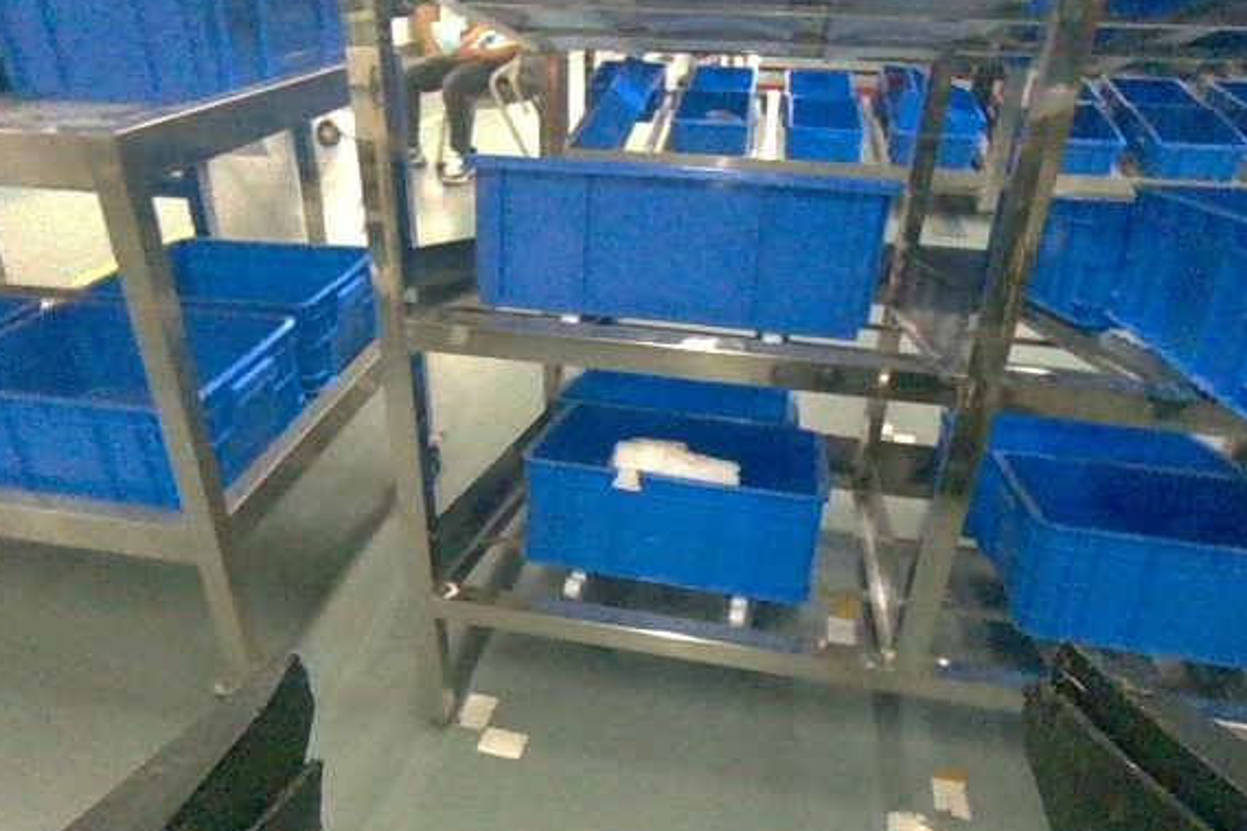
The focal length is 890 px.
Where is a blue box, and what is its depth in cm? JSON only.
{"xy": [673, 531], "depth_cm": 123.7}
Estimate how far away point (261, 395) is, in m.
1.31
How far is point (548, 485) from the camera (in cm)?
125.1
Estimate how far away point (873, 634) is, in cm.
153.3
